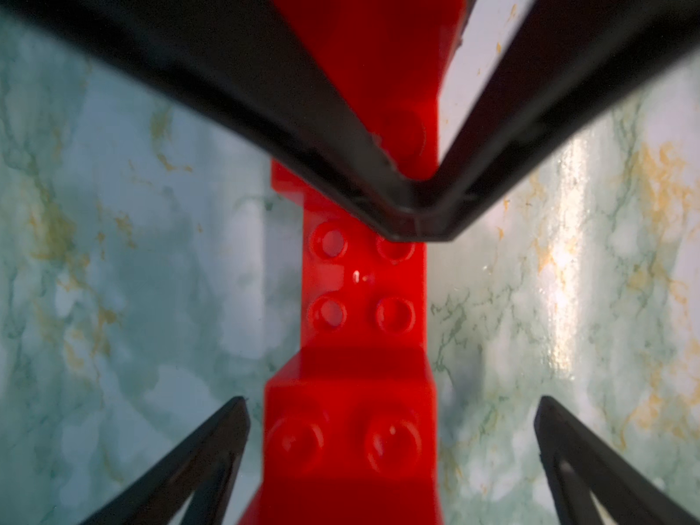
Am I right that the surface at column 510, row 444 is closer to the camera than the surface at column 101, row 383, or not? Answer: yep
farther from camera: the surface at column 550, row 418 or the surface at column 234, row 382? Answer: the surface at column 234, row 382
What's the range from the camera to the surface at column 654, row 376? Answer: 104 mm
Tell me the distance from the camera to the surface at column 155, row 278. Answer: 126 mm
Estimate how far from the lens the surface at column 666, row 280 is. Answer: 98 mm
